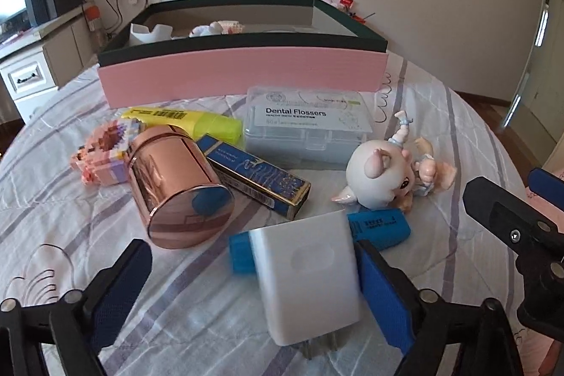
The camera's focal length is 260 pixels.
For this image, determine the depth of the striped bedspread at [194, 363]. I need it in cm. It's 8.8cm away.
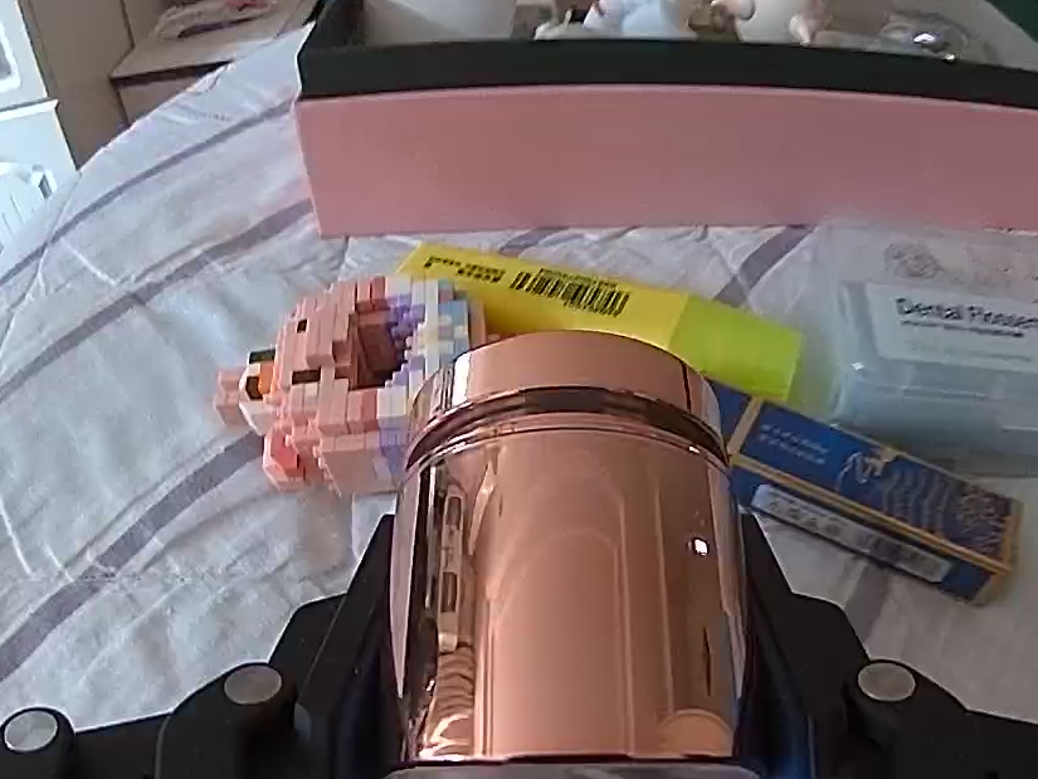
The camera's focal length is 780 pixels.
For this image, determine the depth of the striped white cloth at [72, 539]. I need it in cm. It's 14.3cm away.
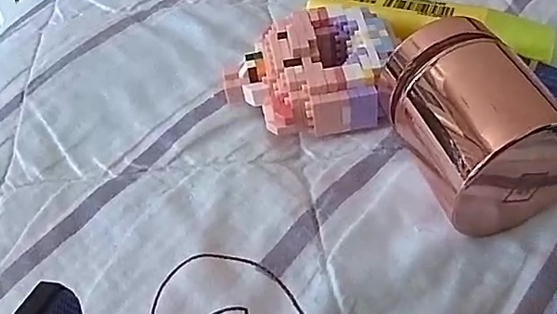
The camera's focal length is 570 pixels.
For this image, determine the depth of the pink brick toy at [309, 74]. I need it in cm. It's 18.8cm away.
